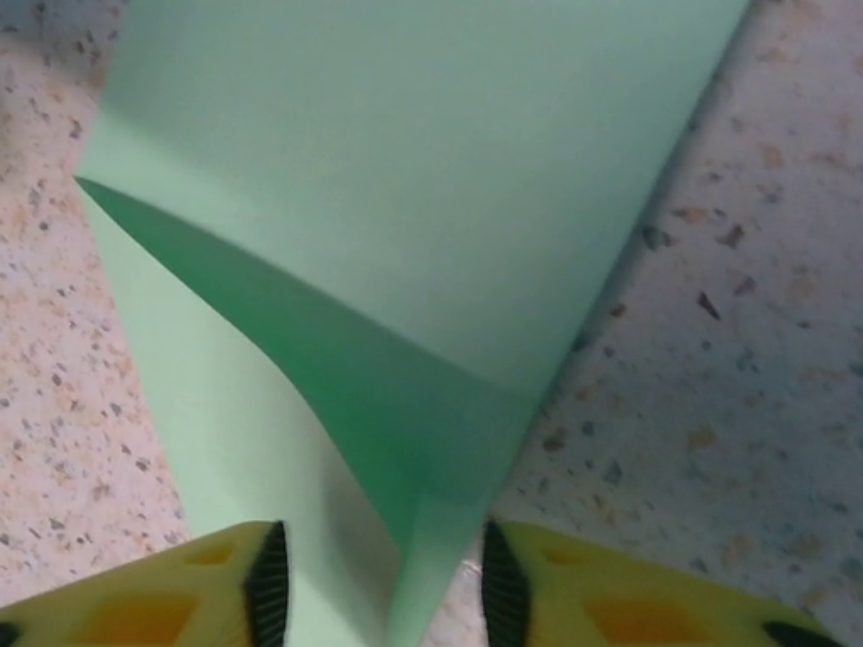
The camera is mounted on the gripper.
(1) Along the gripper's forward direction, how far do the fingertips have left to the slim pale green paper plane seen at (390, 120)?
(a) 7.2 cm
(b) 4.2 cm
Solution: b
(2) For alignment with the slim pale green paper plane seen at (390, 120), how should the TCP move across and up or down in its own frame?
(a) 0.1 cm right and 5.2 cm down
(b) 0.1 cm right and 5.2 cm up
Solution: b
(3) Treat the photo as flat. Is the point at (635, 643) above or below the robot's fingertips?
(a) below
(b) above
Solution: a
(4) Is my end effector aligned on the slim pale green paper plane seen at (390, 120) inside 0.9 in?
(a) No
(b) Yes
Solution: a
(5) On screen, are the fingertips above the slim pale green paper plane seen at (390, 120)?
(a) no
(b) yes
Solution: a
